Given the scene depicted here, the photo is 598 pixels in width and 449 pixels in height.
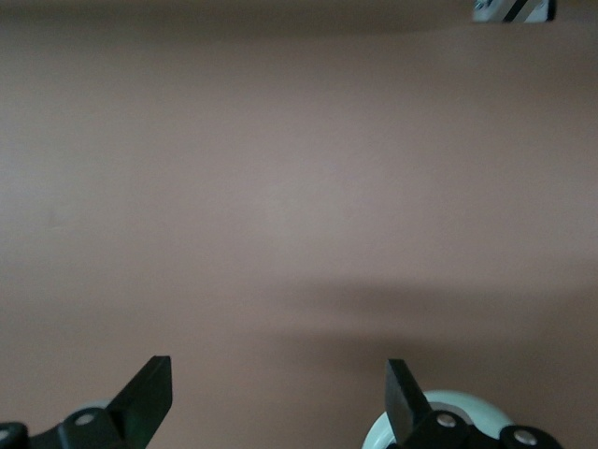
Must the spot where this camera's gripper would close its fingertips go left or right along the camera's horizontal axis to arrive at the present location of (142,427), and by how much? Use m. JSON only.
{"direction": "left", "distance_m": 0.044}

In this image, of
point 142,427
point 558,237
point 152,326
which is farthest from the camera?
point 152,326

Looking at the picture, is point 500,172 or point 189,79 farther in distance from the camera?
point 189,79

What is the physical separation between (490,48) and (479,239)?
0.682ft

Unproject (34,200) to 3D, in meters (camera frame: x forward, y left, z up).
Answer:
(0.464, 0.347, 0.036)

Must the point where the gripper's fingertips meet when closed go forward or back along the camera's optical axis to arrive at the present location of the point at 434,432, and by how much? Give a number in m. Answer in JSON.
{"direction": "back", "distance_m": 0.066}

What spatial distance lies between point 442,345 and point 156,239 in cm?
35.2

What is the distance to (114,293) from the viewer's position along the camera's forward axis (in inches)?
17.55

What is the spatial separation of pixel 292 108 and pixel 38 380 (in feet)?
1.528

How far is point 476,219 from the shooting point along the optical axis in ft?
1.276

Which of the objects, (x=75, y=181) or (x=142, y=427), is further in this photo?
(x=75, y=181)

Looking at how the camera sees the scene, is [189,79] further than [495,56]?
Yes

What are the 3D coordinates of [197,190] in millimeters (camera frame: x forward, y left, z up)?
(434, 125, 46)

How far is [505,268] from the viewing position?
15.12 inches

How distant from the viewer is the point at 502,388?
383mm

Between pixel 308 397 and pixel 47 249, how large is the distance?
37.6 centimetres

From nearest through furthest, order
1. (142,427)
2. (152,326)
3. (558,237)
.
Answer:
(142,427) < (558,237) < (152,326)

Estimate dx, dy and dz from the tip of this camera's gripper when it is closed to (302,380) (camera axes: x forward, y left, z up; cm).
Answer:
(24.8, -1.1, -11.1)

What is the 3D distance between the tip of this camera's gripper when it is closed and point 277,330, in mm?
259

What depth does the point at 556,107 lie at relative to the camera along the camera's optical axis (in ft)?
1.242

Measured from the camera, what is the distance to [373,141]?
1.331 feet

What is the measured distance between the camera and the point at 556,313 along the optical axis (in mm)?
376

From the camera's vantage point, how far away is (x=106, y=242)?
44.9cm

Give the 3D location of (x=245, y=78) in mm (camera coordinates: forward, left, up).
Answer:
(428, 67, 178)

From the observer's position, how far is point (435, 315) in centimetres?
39.3

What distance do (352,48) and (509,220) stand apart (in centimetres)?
25.7

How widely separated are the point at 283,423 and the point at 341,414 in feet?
0.222
